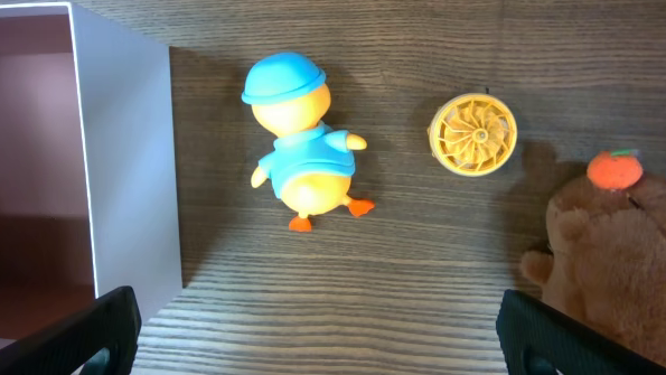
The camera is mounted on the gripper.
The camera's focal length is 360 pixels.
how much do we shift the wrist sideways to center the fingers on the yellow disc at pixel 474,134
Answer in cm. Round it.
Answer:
For the yellow disc at pixel 474,134: 9 cm right.
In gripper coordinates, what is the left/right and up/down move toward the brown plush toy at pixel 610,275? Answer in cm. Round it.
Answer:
The alignment correction needed for the brown plush toy at pixel 610,275 in the gripper's own frame is 15 cm right and 5 cm down.
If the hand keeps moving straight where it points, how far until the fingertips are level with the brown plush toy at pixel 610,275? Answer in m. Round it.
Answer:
About 0.07 m along the axis.
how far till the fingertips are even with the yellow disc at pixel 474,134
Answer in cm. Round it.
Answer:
Around 14 cm to go.
